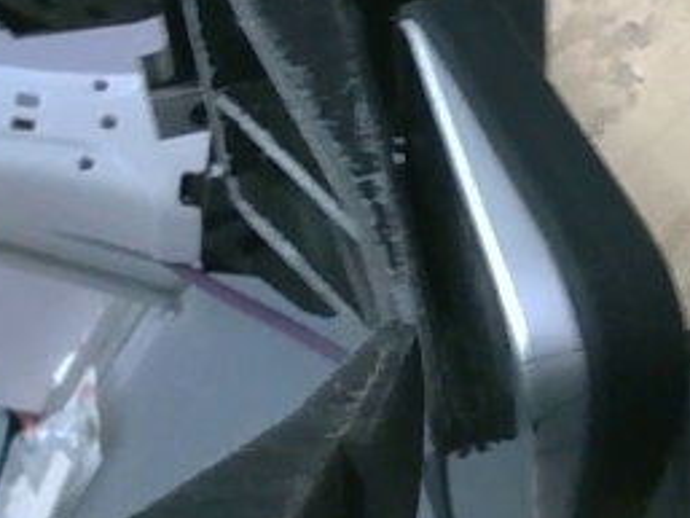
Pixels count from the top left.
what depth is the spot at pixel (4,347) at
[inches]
40.9 inches
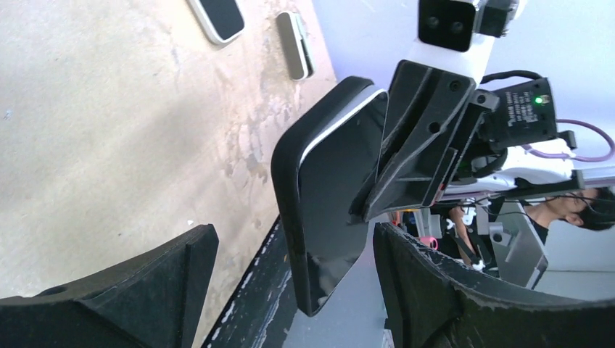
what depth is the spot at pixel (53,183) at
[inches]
7.9 inches
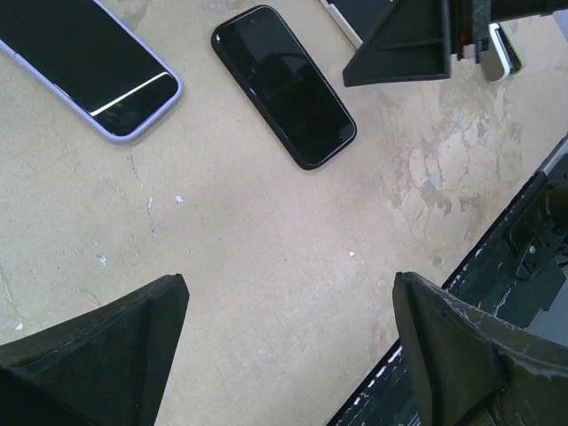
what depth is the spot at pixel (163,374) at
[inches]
5.1 inches
